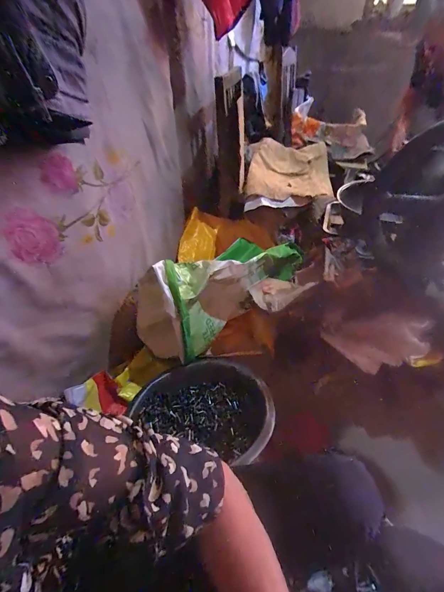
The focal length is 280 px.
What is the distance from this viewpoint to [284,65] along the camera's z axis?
1491 mm

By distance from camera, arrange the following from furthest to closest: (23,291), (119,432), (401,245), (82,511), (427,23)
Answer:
(427,23) → (401,245) → (23,291) → (119,432) → (82,511)

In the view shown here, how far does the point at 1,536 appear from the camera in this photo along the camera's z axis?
0.545ft

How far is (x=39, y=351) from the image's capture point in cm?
65.4

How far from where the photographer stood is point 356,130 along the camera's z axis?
147.5cm

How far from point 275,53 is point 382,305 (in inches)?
84.29

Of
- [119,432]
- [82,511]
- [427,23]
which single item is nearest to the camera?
[82,511]

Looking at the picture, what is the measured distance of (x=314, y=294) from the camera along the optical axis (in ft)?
3.243

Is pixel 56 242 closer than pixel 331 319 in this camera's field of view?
Yes

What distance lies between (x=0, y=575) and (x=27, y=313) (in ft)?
1.766

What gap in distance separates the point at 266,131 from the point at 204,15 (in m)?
0.718

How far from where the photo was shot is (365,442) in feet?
2.926

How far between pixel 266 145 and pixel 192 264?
3.047ft

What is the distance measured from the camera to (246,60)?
188.1 centimetres

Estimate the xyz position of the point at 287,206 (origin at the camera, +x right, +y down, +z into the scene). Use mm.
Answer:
(265, -362, 1143)

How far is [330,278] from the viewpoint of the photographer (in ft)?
2.708

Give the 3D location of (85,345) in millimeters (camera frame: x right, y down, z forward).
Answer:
(-369, 133, 766)

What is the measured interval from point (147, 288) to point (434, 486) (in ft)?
3.642

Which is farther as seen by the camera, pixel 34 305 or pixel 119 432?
pixel 34 305

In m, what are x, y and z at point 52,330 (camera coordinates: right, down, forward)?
(-0.402, 0.081, 0.672)

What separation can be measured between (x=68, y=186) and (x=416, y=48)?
1.659 metres

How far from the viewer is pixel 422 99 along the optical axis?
4.586 feet

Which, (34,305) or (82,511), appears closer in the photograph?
(82,511)
